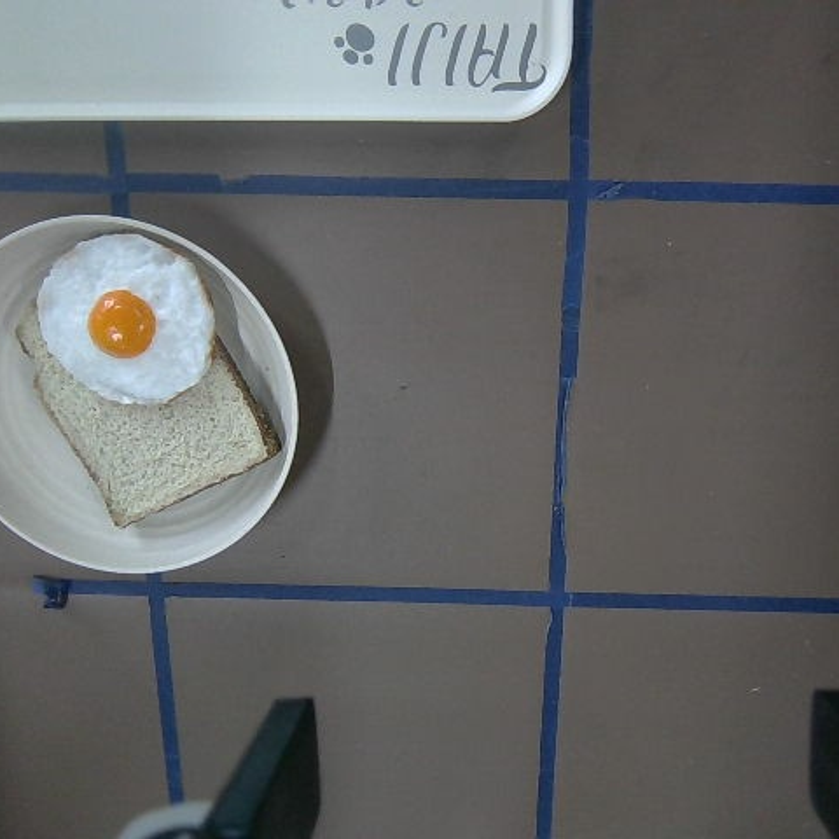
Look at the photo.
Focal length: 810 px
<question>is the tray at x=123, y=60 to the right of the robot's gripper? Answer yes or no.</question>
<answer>No</answer>
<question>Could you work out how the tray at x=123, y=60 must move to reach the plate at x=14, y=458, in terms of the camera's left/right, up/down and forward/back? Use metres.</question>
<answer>left by 0.085; down by 0.207; forward by 0.049</answer>
